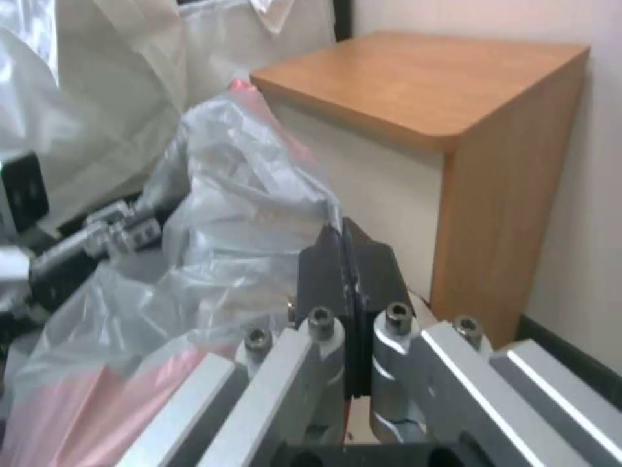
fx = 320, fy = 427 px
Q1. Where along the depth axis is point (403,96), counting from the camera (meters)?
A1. I'd say 0.379 m.

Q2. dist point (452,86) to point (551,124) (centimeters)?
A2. That's roughly 16.1 cm.

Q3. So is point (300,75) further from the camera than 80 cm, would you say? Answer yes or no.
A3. no

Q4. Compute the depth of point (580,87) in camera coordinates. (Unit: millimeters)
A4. It's about 447 mm away.

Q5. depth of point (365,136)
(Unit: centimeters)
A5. Roughly 38.2 cm.

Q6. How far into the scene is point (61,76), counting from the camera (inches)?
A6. That's 15.6 in.

